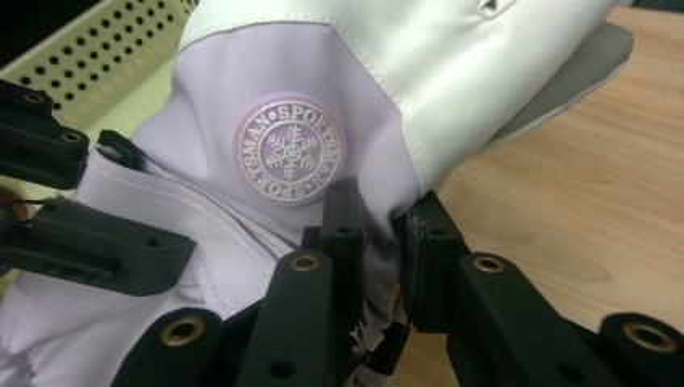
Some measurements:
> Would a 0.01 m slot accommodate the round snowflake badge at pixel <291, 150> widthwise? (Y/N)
N
